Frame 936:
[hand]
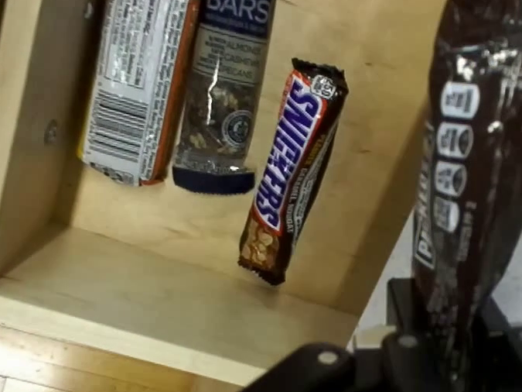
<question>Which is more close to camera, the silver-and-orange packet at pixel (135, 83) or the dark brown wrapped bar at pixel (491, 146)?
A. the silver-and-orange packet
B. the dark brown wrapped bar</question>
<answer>B. the dark brown wrapped bar</answer>
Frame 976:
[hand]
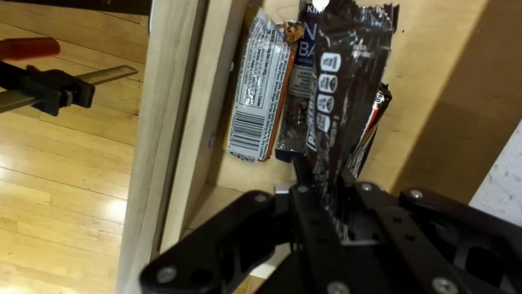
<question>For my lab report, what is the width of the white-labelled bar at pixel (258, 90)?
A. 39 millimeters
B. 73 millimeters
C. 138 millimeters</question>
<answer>A. 39 millimeters</answer>
